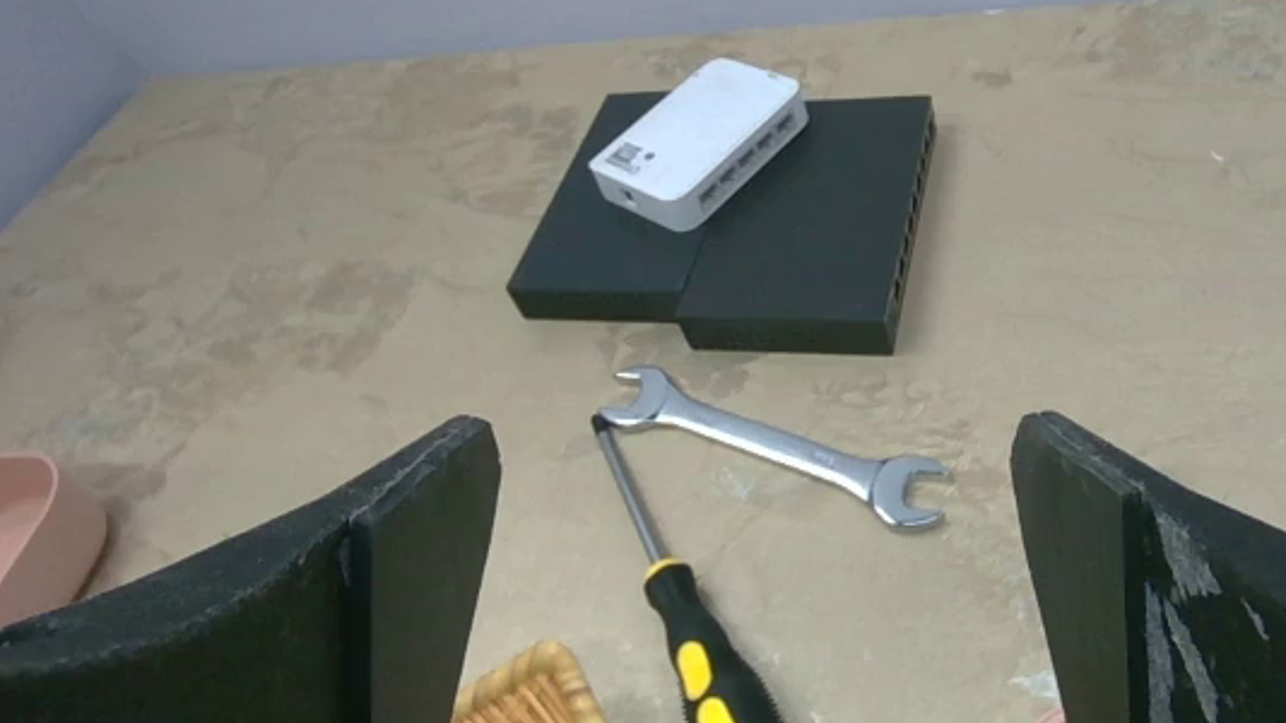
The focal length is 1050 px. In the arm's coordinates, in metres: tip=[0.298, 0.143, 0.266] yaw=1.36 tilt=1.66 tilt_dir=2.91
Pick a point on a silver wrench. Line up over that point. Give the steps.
Silver wrench: at (872, 480)
Going straight down, the gripper lands: below the picture
Offset right in the picture: about -0.016 m
Offset up in the picture: about 0.174 m
Picture right, in the arm's axes = (cos(yaw), sin(yaw)) = (cos(1.36), sin(1.36)) = (0.209, 0.978)
Picture up, in the arm's axes = (-sin(yaw), cos(yaw)) = (-0.978, 0.209)
Move = offset right * picture right + offset up * picture up = -0.016 * (0.209, 0.978) + 0.174 * (-0.978, 0.209) = (-0.174, 0.021) m
Goal = tip + move = (0.298, 0.143) + (-0.174, 0.021) = (0.124, 0.164) m
Length of the move = sqrt((-0.174)^2 + 0.021^2) = 0.175 m
Lined up before moving (within 0.02 m)? 0.175 >= 0.02, so no
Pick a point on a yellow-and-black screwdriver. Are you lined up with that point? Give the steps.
Yellow-and-black screwdriver: at (730, 712)
Going straight down, the gripper lands: below the picture
Offset right in the picture: about -0.068 m
Offset up in the picture: about 0.073 m
Picture right, in the arm's axes = (cos(yaw), sin(yaw)) = (cos(1.36), sin(1.36)) = (0.209, 0.978)
Picture up, in the arm's axes = (-sin(yaw), cos(yaw)) = (-0.978, 0.209)
Move = offset right * picture right + offset up * picture up = -0.068 * (0.209, 0.978) + 0.073 * (-0.978, 0.209) = (-0.086, -0.051) m
Goal = tip + move = (0.298, 0.143) + (-0.086, -0.051) = (0.212, 0.092) m
Length of the move = sqrt((-0.086)^2 + (-0.051)^2) = 0.100 m
Lined up (within 0.02 m)? 0.100 >= 0.02, so no
